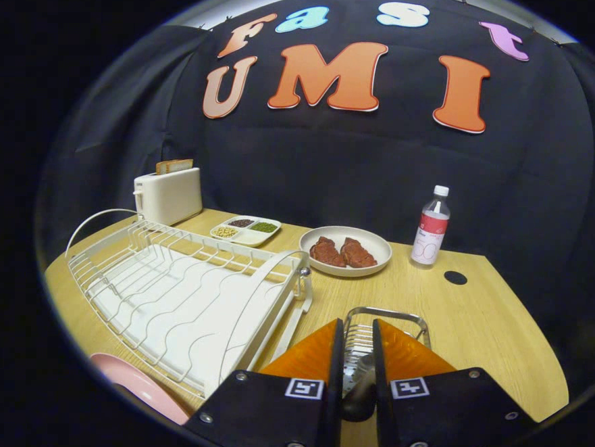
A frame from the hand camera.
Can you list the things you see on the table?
Dish rack, toaster with bread, divided tray, bowl of meat, bottle, pink plate, metal grater-like object, black disc
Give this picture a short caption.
A gripper reaches over a wooden table set with kitchen items beneath colourful letters on a dark curtain.
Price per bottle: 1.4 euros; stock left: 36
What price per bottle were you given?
1.4 euros
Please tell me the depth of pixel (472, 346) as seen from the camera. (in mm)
171 millimeters
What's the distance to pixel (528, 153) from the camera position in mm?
318 millimeters
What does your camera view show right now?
It shows your gripper with orange fingers above a wooden table holding a white dish rack, a toaster, a bowl of meat-like food and a bottle, with a dark curtain behind.
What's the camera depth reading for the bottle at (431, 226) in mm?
361 millimeters
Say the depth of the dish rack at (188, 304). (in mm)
261 millimeters
